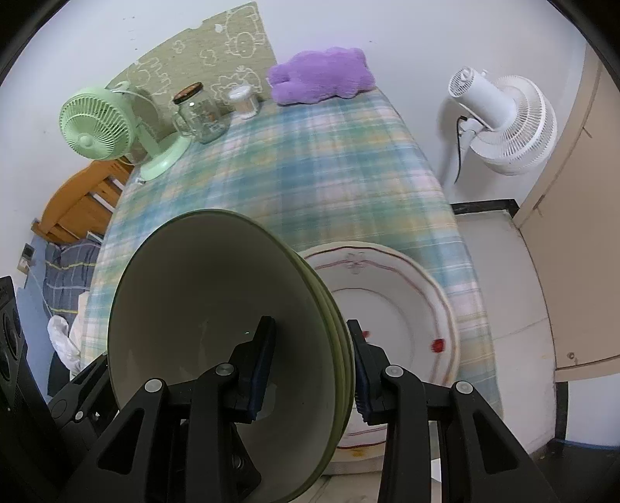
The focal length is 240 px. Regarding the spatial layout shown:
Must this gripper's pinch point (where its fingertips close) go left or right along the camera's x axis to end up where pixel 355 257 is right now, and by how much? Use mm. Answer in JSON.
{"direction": "right", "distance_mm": 42}

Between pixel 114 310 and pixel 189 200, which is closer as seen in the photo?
pixel 114 310

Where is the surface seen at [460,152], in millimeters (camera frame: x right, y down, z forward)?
(399, -295, 479)

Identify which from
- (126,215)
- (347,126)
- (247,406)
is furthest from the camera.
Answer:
(126,215)

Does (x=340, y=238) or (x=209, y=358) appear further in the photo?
(x=340, y=238)

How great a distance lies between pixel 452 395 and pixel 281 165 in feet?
1.25

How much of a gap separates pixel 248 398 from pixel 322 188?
0.30m

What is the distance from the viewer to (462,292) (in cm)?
22.6

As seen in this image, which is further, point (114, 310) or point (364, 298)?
point (364, 298)

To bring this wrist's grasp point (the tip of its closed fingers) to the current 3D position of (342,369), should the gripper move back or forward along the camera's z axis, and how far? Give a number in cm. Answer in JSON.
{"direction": "back", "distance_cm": 6.6}

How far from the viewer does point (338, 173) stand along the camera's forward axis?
33.2 cm

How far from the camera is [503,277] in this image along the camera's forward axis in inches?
33.52

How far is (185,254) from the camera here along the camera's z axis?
109 mm

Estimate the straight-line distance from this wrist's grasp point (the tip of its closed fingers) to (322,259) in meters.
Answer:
0.10

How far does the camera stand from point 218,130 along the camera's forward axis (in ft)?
1.47

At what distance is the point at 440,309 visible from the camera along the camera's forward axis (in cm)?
17.7

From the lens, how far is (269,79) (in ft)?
1.37

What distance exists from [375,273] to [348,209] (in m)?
0.12

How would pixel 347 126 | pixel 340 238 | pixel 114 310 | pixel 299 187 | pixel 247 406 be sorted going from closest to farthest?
pixel 247 406 < pixel 114 310 < pixel 340 238 < pixel 299 187 < pixel 347 126

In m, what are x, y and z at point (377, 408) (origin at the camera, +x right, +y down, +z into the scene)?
(0.022, 0.045, 0.063)

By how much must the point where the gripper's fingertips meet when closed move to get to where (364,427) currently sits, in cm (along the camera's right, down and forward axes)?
(4.4, 9.4, 2.6)

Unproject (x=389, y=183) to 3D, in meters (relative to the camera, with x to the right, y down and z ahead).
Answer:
(0.113, -0.115, 0.306)

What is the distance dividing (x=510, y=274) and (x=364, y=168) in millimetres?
1048

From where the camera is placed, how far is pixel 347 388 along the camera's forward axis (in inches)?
2.53

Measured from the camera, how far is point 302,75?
0.39 meters

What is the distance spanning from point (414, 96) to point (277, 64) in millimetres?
374

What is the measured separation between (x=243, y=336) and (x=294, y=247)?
0.18 metres
